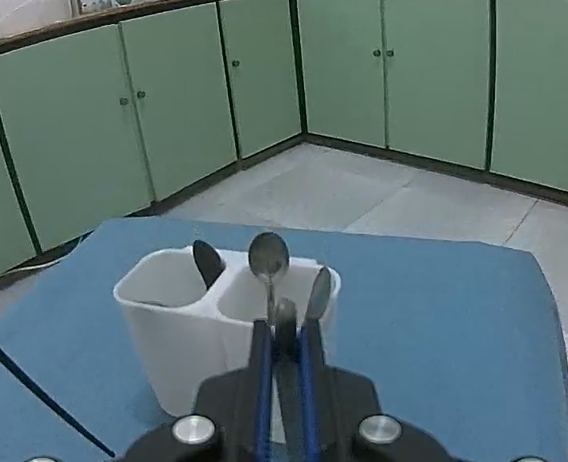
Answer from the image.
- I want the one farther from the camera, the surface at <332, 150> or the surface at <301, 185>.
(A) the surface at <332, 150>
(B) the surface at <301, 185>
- A
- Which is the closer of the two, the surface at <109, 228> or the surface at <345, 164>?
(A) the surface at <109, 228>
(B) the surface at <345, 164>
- A
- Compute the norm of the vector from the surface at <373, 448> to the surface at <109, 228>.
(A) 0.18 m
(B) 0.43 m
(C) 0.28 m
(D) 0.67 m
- D
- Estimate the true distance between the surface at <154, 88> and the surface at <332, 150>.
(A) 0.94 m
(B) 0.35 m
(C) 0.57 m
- A
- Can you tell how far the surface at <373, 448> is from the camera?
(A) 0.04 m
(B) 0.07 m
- B
